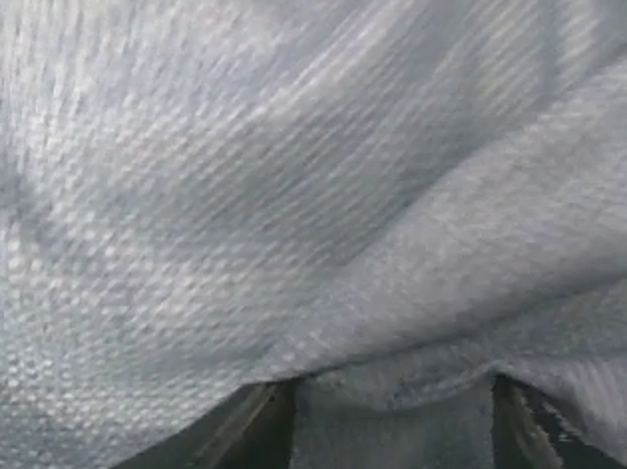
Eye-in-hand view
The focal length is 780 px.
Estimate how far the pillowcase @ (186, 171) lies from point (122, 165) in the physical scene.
The direct distance between point (122, 165) and the pillowcase @ (186, 171) works out to 0.4 inches.

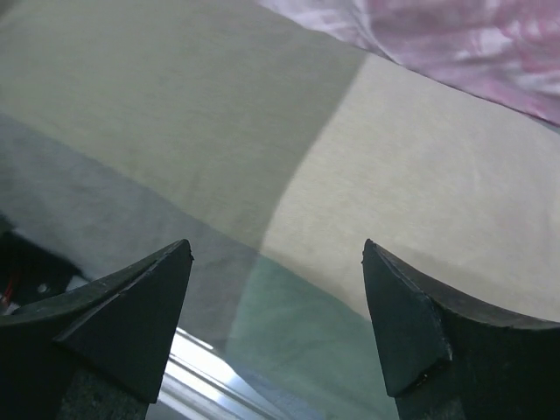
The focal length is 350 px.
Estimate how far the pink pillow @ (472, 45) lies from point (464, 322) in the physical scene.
The direct distance between point (464, 322) and the pink pillow @ (472, 45) works out to 16.2 inches.

